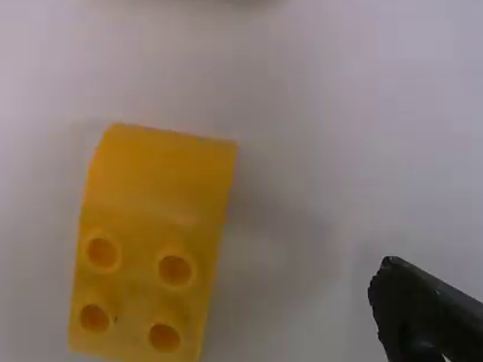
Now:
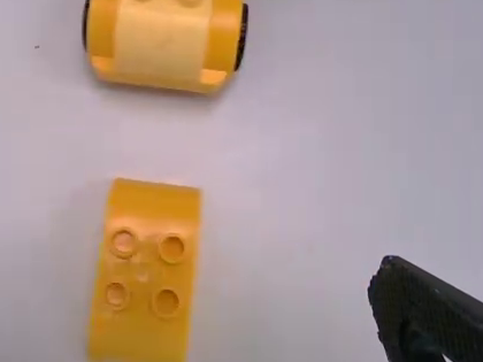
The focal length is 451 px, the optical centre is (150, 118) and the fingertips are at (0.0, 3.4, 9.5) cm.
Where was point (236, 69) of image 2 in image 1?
out of view
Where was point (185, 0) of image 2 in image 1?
out of view
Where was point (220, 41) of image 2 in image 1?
out of view
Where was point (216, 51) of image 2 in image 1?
out of view
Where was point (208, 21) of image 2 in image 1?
out of view
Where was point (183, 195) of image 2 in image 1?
[204, 157]
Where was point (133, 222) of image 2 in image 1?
[125, 211]
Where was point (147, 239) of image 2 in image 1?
[145, 237]
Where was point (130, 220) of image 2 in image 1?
[121, 207]
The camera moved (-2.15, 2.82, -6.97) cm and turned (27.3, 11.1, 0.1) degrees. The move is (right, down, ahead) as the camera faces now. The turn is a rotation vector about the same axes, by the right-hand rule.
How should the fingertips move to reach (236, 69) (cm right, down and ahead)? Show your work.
Match in image 1: out of view, so can't triangulate
Estimated depth: about 17.4 cm
Right of the camera = (x - centre x) * depth / focal length = (236 - 150) * 17.4 / 451 = 3.3 cm
Down from the camera = (y - centre y) * depth / focal length = (69 - 118) * 17.4 / 451 = -1.9 cm
Offset = (right, down, depth) - fingertips = (3.3, -1.9, 17.4) - (0.0, 3.4, 9.5) = (3.3, -5.3, 7.9) cm
Between the fingers? no
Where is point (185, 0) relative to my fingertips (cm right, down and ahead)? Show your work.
Match in image 1: out of view, so can't triangulate
Estimated depth: about 15.1 cm
Right of the camera = (x - centre x) * depth / focal length = (185 - 150) * 15.1 / 451 = 1.2 cm
Down from the camera = (y - centre y) * depth / focal length = (0 - 118) * 15.1 / 451 = -4.0 cm
Offset = (right, down, depth) - fingertips = (1.2, -4.0, 15.1) - (0.0, 3.4, 9.5) = (1.2, -7.4, 5.6) cm
Between the fingers? no
